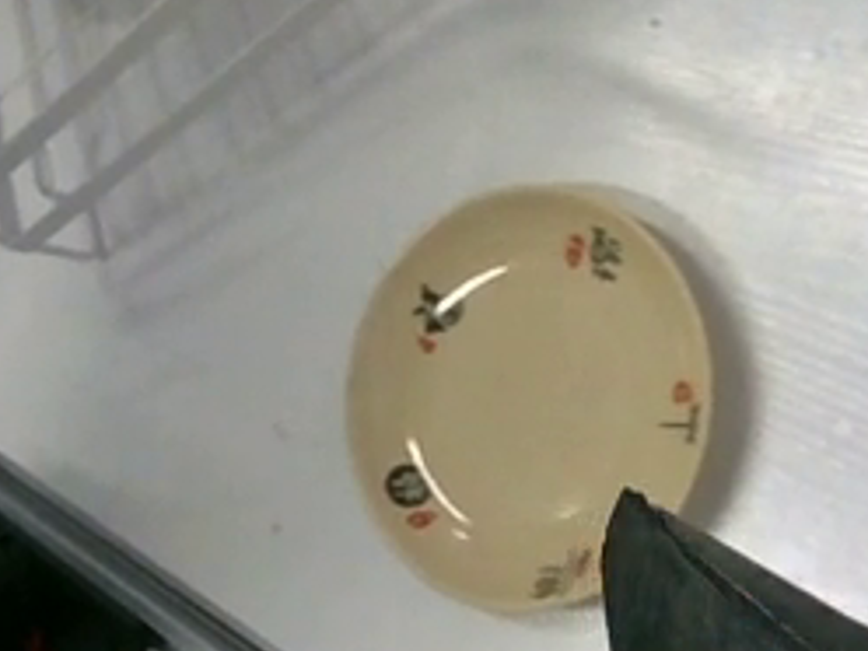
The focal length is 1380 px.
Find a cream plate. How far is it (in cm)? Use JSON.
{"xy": [526, 386], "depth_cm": 50.0}
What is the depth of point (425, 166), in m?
0.55
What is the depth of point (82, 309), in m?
0.69
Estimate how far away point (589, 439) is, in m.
0.48
